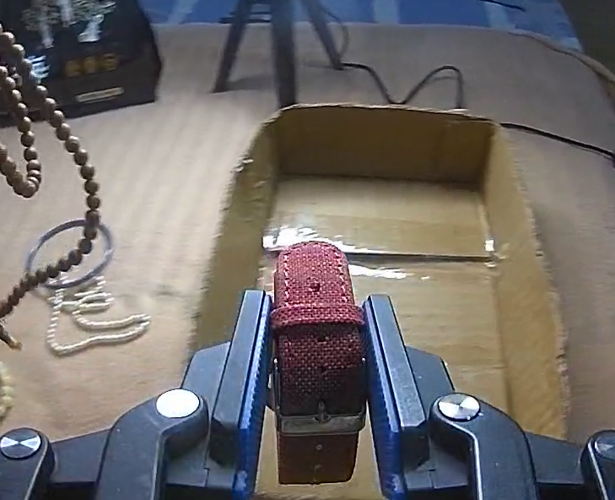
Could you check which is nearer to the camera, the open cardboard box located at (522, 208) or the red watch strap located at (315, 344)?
The red watch strap is in front.
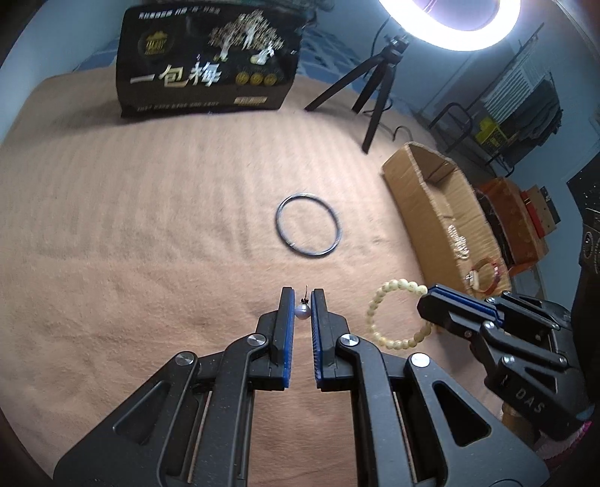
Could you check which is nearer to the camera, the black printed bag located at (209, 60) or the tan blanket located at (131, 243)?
The tan blanket is in front.
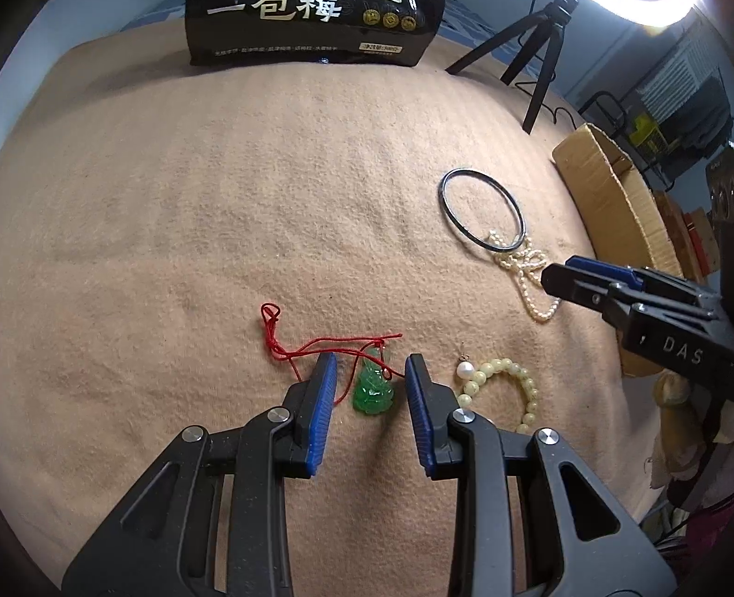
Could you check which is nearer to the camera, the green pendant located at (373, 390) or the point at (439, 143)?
The green pendant located at (373, 390) is in front.
